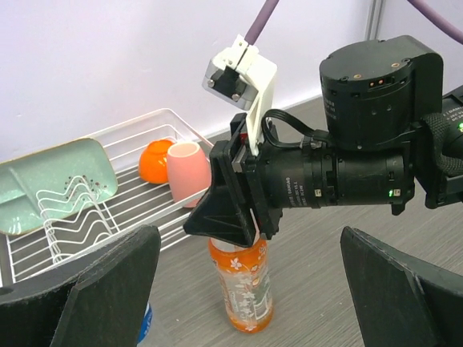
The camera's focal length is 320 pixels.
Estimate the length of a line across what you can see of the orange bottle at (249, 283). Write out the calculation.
Real span ~ 5.6 cm
Edges: (222, 286), (269, 281)
Span in the image = sqrt((269 - 222)**2 + (286 - 281)**2) = 47 px
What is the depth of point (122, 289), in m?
0.108
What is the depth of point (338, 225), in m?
0.573
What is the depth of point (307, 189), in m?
0.249
